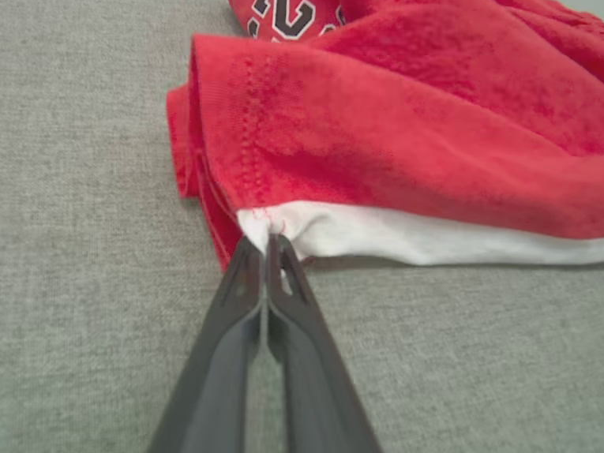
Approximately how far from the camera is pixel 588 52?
18.4 centimetres

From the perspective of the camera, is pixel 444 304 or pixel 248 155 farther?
pixel 444 304

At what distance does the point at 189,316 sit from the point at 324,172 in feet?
0.180

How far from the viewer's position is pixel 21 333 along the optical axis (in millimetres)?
83

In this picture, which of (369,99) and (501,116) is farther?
(501,116)

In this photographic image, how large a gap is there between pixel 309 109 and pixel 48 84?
95mm

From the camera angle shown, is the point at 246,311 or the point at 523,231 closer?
the point at 246,311

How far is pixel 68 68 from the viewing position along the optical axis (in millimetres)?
132

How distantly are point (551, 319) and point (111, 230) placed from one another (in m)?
0.147

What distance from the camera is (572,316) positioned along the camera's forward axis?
0.477ft

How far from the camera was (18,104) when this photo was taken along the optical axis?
0.116 meters

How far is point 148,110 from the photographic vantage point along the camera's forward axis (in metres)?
0.133

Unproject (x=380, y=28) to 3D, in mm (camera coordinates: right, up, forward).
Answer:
(25, 64, 127)

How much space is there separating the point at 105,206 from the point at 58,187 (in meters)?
0.015

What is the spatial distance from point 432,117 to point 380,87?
2.1cm

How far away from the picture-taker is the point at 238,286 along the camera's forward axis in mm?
83

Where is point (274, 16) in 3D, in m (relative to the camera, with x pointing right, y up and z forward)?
(-0.011, 0.084, 0.152)

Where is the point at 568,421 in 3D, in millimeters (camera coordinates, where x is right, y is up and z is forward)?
(80, -59, 123)

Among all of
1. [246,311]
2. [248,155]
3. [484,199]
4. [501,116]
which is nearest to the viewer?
[246,311]

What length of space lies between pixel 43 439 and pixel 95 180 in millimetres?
70

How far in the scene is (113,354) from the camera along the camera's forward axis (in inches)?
3.45

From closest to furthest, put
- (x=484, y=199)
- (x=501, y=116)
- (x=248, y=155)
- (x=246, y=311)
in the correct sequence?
(x=246, y=311) → (x=248, y=155) → (x=484, y=199) → (x=501, y=116)

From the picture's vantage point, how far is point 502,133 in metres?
0.138
